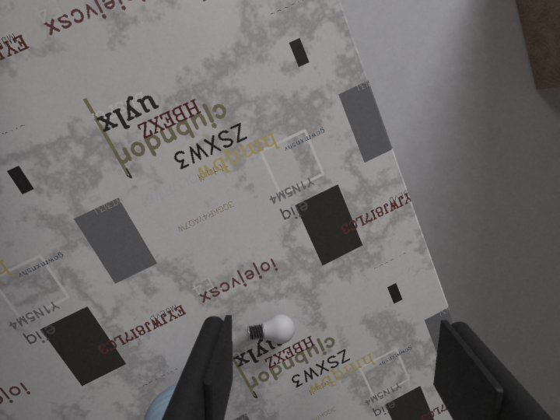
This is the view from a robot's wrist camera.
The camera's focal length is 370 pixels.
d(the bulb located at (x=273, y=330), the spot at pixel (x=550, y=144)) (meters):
1.218
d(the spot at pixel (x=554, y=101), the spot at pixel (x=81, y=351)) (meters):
1.336
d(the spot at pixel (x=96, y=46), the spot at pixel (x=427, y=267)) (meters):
0.296
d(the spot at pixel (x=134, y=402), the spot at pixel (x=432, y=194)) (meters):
0.999
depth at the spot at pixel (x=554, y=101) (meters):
1.100
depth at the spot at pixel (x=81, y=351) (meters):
0.278
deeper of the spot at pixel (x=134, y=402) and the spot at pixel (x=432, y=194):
spot at pixel (x=432, y=194)
